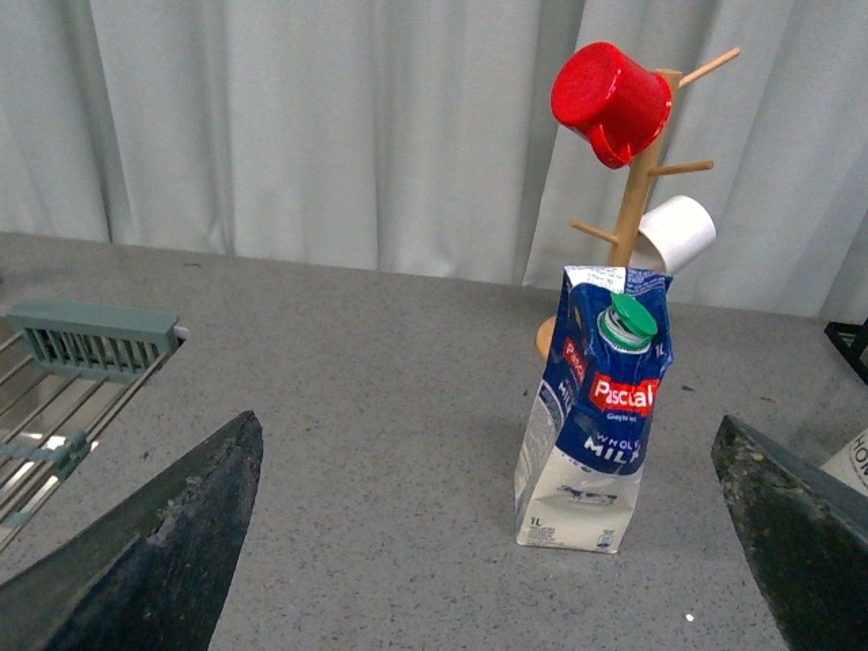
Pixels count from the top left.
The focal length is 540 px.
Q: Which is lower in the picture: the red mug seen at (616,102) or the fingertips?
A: The fingertips
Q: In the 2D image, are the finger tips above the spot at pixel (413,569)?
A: Yes
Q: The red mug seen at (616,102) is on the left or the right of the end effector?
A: Right
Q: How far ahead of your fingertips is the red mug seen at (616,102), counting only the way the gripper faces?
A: 355 millimeters
